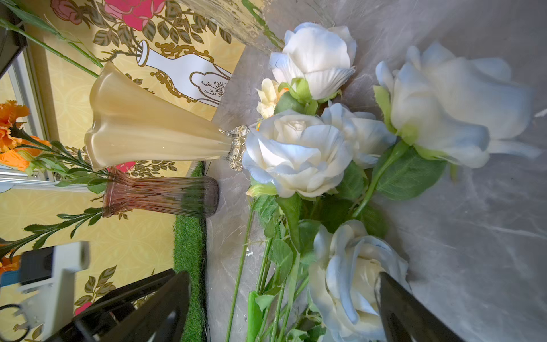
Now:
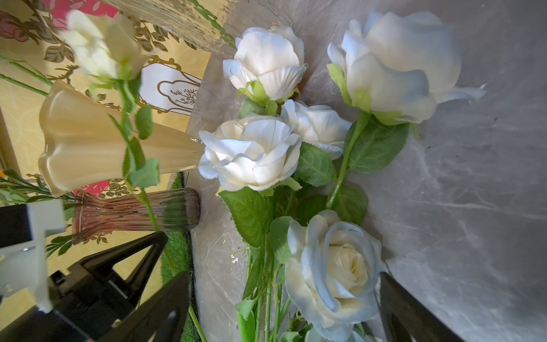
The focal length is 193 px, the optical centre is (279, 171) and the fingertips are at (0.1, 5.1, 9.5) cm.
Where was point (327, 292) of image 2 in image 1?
[350, 304]
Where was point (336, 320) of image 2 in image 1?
[355, 332]
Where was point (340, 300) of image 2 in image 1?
[359, 313]
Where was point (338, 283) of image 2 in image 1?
[361, 296]
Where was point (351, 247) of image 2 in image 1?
[377, 263]
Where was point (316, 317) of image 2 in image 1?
[335, 325]
